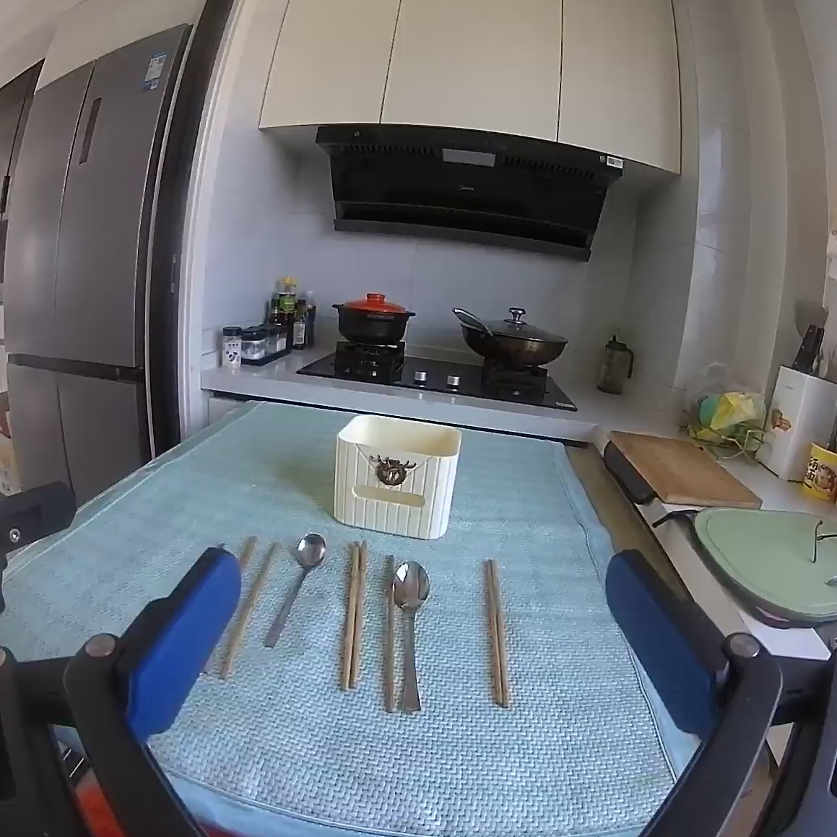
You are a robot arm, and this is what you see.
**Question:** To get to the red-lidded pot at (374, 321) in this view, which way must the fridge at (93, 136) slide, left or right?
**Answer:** right

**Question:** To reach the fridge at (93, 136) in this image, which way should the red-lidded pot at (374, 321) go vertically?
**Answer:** up

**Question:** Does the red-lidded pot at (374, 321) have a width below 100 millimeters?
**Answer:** no

